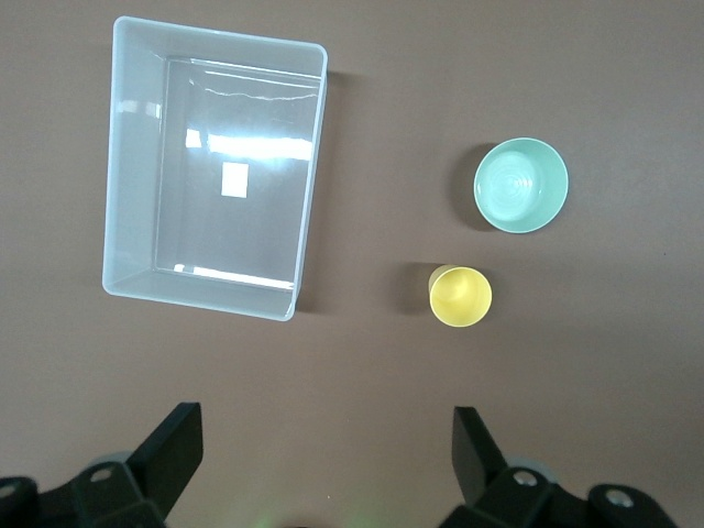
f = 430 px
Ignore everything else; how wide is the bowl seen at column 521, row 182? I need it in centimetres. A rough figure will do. Around 12 cm
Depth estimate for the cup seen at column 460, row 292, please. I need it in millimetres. Around 603 mm
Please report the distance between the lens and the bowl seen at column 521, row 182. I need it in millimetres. Around 582 mm
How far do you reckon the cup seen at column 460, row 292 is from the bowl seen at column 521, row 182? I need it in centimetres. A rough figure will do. Around 17 cm
